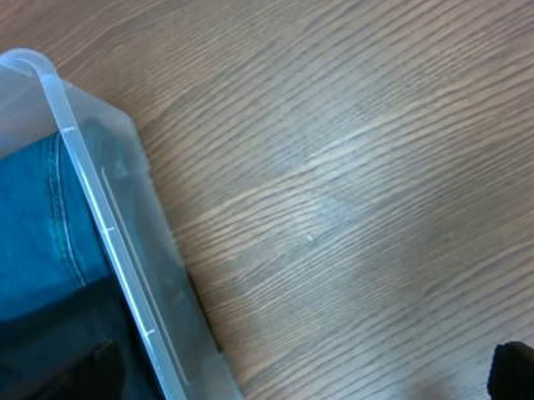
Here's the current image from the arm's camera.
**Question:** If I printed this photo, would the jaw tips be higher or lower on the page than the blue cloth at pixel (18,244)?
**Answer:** In the photo, the jaw tips appear lower than the blue cloth at pixel (18,244).

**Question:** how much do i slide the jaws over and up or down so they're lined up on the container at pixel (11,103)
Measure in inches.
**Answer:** Approximately 10.2 inches left and 0.1 inches up.

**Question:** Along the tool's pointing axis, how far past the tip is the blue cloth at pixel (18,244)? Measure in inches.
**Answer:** Approximately 10.2 inches.

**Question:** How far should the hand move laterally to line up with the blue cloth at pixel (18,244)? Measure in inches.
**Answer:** Close to 10.4 inches left.

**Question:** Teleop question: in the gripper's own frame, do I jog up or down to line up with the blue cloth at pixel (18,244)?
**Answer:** The gripper should go down.

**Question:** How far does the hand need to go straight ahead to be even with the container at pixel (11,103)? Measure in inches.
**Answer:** About 11.6 inches.

